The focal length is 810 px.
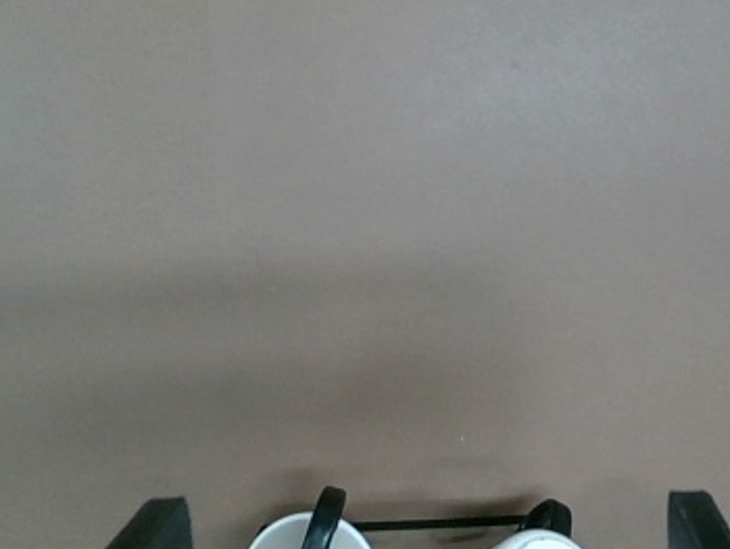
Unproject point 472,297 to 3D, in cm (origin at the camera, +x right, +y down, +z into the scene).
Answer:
(8.3, 1.7, 61.2)

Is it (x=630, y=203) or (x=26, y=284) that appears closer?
(x=630, y=203)

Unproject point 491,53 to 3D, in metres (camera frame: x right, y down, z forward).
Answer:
(0.093, -0.163, 0.581)

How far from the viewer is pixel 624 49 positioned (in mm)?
571

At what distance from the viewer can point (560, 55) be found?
1.890ft

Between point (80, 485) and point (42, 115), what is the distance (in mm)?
279

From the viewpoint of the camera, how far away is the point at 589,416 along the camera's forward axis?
619mm

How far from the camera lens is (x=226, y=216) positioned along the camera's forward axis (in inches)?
24.36

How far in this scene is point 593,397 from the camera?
0.616 meters

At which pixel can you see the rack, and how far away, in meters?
(439, 545), 0.642 meters

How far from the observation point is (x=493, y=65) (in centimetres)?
58.2

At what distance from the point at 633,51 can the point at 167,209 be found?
365mm

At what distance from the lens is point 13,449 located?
66.2 centimetres

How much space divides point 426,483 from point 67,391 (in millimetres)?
279

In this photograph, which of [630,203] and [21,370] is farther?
[21,370]

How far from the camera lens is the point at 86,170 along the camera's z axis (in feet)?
2.043

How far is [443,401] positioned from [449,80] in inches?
9.60
